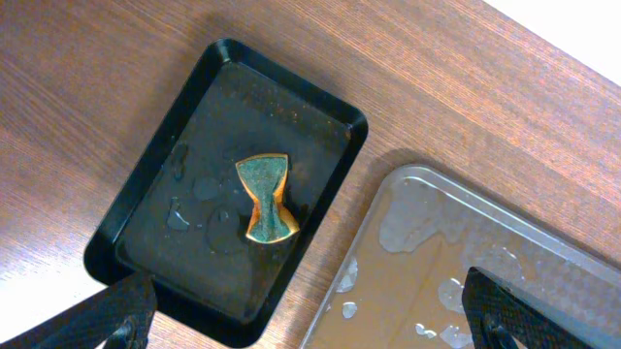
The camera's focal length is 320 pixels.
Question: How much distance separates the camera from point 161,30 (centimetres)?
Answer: 35.5 centimetres

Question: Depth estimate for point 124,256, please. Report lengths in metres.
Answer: 0.332 metres

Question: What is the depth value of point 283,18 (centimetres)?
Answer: 37.1 centimetres

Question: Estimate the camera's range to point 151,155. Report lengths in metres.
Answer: 0.316 metres

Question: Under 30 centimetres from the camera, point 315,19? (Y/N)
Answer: N

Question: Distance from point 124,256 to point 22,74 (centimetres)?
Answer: 22.5 centimetres

